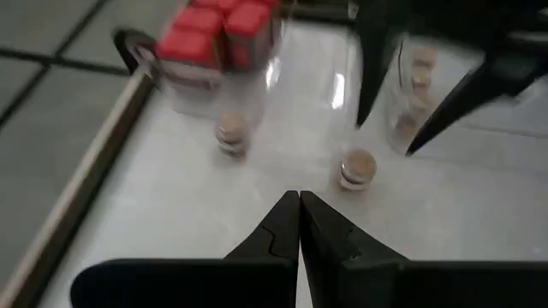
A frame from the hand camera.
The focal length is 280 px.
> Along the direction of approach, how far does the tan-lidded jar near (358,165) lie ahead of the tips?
19.6 cm
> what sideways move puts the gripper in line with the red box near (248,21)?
left: 4.9 cm
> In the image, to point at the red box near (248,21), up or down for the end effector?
up
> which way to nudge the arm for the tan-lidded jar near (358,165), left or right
right
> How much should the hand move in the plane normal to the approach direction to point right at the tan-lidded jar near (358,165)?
right: 8.3 cm / down: 6.2 cm
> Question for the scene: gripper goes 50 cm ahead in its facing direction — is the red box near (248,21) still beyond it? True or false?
false
